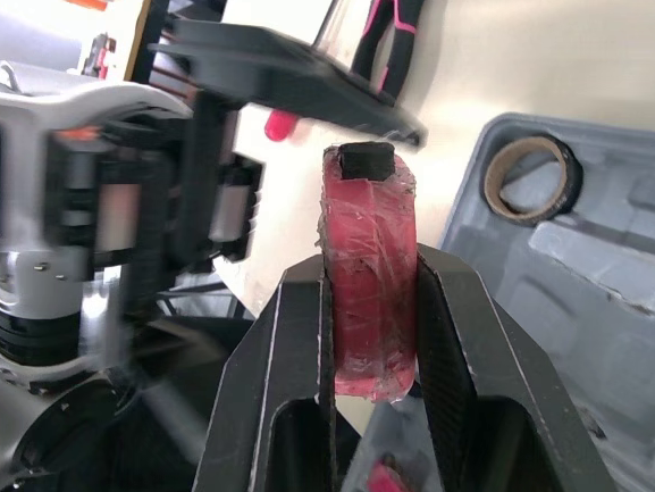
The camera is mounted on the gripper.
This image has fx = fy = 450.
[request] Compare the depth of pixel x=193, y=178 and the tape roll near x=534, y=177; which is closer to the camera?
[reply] pixel x=193, y=178
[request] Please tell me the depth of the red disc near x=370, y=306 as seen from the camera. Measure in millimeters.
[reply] 83 mm
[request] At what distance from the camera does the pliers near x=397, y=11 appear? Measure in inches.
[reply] 10.9 in
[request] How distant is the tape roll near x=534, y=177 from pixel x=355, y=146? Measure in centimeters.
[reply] 14.3 cm
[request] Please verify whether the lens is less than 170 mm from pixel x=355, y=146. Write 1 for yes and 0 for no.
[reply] 1
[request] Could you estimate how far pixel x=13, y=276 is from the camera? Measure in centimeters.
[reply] 19.7 cm
